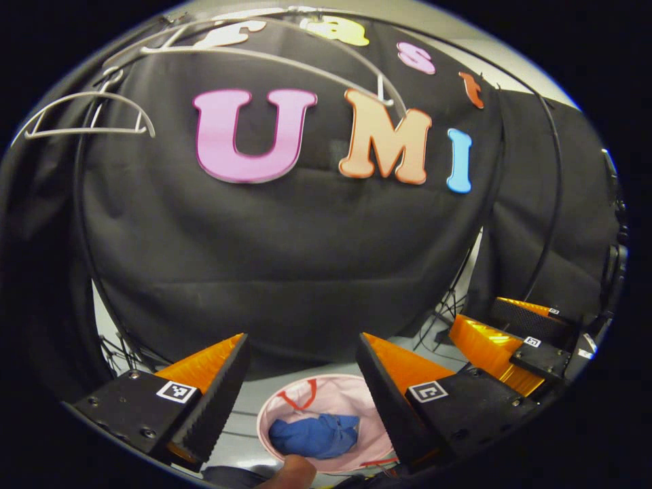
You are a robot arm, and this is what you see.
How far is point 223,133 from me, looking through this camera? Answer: Close to 41.0cm.
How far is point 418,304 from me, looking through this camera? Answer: Close to 87.0cm.
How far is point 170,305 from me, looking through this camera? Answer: Close to 49.4cm.
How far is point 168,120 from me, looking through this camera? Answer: Close to 34.4cm.
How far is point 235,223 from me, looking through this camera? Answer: Close to 49.9cm.
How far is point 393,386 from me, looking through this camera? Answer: Close to 7.4cm.
